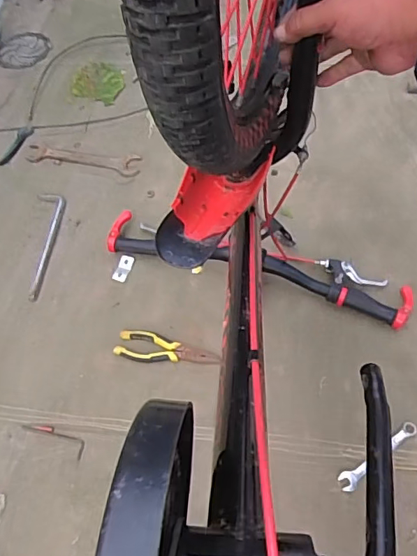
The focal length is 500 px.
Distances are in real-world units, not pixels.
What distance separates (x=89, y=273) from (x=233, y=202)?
48.4 cm

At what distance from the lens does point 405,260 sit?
2.850 feet

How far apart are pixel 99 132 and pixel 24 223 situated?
281mm

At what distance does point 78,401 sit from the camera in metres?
0.822

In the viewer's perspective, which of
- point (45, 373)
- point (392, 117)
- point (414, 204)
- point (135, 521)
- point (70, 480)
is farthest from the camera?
point (392, 117)

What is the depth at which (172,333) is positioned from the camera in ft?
2.842

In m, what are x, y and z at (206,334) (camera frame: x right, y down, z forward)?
(-0.004, 0.097, 0.862)

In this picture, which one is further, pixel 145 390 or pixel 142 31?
pixel 145 390

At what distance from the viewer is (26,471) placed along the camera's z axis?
2.546 ft

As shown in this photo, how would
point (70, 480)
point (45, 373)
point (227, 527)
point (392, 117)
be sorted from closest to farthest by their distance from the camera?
point (227, 527), point (70, 480), point (45, 373), point (392, 117)

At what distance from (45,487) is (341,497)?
0.434 m

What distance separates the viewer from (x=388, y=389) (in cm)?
78.3

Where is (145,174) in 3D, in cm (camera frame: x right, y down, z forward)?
(-13.3, -21.8, 104.3)

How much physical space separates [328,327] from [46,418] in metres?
0.486

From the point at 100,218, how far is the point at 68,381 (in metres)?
0.339

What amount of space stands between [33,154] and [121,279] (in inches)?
15.82

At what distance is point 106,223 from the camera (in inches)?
39.43

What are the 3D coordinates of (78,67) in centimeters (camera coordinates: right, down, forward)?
(-32.8, -53.2, 123.3)

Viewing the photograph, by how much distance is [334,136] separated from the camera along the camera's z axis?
1.051m

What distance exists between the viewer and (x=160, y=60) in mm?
270

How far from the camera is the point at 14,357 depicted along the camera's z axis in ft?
2.851

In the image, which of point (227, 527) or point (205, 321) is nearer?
point (227, 527)

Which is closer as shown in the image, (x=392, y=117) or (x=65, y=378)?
(x=65, y=378)
